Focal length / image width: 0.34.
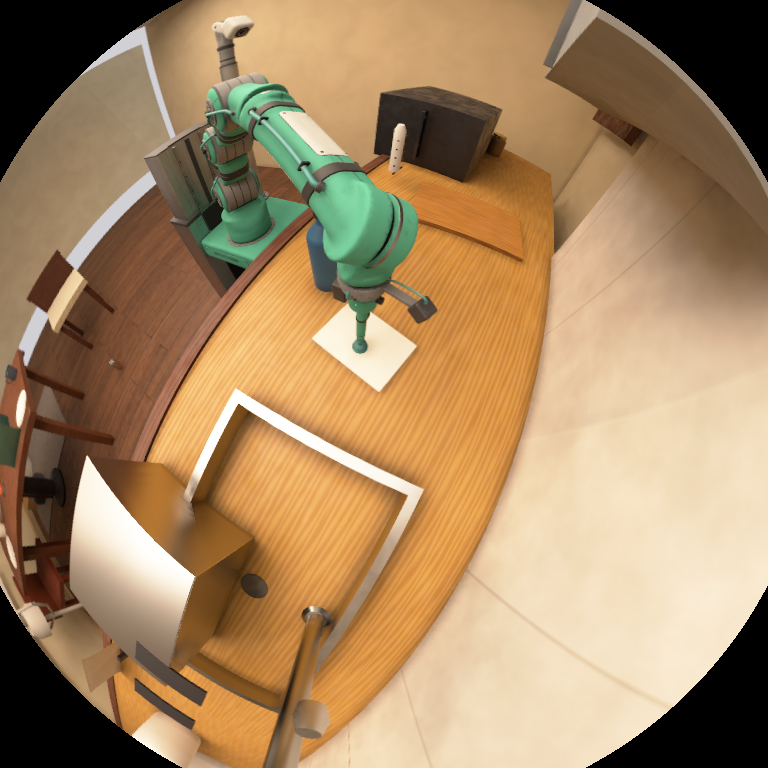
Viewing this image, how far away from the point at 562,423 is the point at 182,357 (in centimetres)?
80.1

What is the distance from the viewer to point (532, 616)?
0.206m

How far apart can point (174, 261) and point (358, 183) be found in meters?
2.504

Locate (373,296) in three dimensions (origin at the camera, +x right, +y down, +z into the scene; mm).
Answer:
(-13, -108, 310)

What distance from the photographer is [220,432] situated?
1.319 ft

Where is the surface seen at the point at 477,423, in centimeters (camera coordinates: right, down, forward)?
(19.4, 8.2, 51.5)

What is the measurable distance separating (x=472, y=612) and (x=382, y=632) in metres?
0.200

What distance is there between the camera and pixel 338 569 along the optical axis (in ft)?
1.325

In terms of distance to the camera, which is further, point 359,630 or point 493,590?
point 359,630

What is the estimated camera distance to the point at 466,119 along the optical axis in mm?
533

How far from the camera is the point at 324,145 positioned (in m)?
0.191

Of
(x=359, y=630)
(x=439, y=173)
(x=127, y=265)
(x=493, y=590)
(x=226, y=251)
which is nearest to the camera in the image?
(x=493, y=590)

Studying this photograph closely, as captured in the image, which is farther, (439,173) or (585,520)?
(439,173)

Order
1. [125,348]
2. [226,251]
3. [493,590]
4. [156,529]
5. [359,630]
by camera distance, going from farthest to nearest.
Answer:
1. [125,348]
2. [226,251]
3. [359,630]
4. [493,590]
5. [156,529]

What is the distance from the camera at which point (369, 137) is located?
1.547m

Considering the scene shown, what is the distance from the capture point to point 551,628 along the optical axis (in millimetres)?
166

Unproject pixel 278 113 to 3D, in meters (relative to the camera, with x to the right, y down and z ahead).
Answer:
(-0.122, -0.312, 0.166)

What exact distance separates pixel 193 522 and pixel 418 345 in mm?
553

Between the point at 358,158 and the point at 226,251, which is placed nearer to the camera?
the point at 226,251

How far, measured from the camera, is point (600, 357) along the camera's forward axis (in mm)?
345

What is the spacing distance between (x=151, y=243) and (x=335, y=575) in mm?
3243

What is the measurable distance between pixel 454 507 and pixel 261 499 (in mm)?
374

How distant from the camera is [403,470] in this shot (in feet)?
1.554
